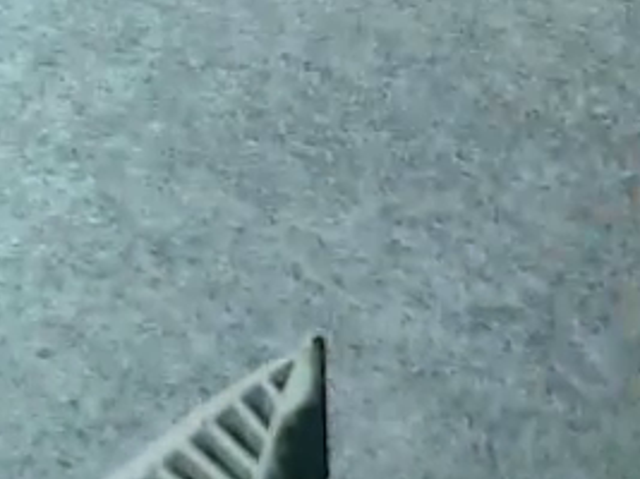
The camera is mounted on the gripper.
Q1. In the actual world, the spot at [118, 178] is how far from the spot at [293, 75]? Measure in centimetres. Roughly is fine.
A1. 7 centimetres

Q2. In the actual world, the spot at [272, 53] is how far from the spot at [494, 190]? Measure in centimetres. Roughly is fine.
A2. 9 centimetres

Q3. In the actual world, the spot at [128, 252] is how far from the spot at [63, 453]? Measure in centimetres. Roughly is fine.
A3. 6 centimetres

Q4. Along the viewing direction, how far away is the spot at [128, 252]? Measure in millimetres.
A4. 313 millimetres

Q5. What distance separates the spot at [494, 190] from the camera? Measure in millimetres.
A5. 352 millimetres

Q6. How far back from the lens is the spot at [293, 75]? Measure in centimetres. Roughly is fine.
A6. 36 centimetres

